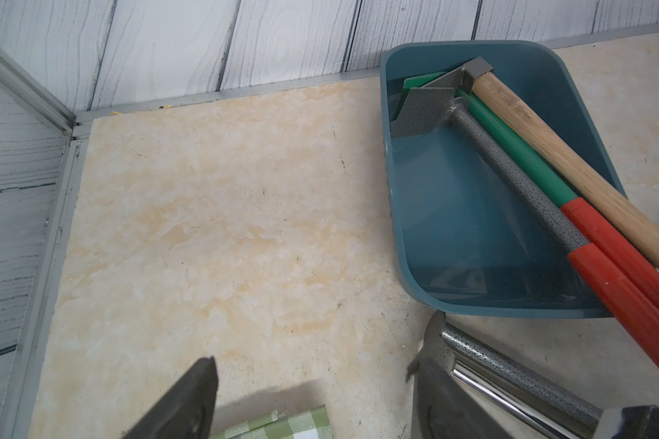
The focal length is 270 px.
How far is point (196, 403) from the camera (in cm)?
7.9
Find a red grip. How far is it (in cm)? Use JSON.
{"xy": [587, 264], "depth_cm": 24.0}
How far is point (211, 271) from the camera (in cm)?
34.3
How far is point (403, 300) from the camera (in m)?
0.32
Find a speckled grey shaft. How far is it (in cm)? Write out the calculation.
Pixel: (518, 182)
Edge pixels: (451, 109), (578, 247)
Size in the image = √((578 - 451)² + (247 - 109)²) = 188 px
Physical size ≈ 20.4 cm
Distance from the camera = focal length · physical size / size in the image = 270 · 20.4 / 188 = 29.3 cm
